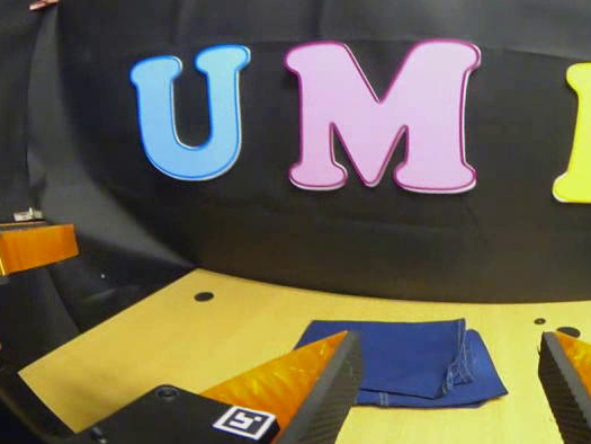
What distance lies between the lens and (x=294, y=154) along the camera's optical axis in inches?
27.41

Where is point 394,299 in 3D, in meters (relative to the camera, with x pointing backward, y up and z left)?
(-0.768, -0.197, -0.209)

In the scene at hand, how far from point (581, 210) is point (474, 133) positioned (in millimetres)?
274

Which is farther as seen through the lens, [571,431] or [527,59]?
[527,59]

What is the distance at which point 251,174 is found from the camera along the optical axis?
75.9 cm

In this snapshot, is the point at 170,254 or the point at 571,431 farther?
the point at 170,254

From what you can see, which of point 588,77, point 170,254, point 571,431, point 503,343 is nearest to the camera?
point 571,431

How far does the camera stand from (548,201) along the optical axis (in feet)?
1.75

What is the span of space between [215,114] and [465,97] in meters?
0.50

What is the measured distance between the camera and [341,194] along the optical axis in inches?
27.36

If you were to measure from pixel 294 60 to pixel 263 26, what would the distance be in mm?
108

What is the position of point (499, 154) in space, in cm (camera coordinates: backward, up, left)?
(-53.8, 13.0, -34.6)

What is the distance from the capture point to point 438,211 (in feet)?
2.07

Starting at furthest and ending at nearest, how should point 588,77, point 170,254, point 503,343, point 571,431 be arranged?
1. point 170,254
2. point 503,343
3. point 588,77
4. point 571,431

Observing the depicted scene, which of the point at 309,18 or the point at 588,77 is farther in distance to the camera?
the point at 309,18

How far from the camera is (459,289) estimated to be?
2.262ft

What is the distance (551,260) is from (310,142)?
0.55 meters

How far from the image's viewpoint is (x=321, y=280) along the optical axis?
81.7cm

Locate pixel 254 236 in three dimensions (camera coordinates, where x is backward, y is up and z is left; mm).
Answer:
(-834, -37, 95)

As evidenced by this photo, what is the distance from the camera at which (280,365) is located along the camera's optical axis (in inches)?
4.91

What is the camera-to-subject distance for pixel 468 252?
0.65 meters

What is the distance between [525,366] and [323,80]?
2.209 feet

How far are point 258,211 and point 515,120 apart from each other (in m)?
0.56
